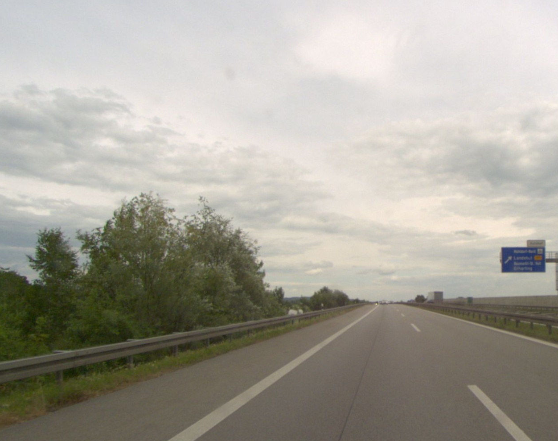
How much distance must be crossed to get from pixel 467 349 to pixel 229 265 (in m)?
14.2

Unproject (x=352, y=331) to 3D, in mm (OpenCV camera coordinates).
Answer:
(3690, 5540, 20016)

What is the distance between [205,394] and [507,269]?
172 ft

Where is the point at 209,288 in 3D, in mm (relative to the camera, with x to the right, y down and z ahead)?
(-2987, 3179, 19788)

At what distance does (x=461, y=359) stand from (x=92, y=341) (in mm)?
12693

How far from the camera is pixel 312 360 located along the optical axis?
10.8 meters

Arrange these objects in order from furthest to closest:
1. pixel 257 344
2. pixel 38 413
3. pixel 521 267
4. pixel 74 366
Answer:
pixel 521 267, pixel 257 344, pixel 74 366, pixel 38 413

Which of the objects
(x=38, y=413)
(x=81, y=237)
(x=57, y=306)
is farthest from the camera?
(x=81, y=237)

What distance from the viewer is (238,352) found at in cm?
1344

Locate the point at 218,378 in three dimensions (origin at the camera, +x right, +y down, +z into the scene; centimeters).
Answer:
(-130, 343, 901)

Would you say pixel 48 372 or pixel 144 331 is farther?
pixel 144 331

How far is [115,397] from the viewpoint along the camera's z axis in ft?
25.7

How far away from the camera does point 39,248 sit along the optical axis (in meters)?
21.0

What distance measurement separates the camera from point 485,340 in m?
13.2

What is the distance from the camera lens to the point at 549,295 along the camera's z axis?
156 ft

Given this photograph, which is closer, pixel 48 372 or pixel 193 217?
pixel 48 372

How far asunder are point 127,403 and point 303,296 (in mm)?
59176

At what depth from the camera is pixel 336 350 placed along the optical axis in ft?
41.9

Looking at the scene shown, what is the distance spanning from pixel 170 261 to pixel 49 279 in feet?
24.5

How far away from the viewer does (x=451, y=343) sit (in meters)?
12.7

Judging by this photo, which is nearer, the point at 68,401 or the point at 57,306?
the point at 68,401

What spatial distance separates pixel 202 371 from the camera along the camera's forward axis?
10248 millimetres

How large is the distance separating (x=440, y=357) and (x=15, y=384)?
8.67 metres
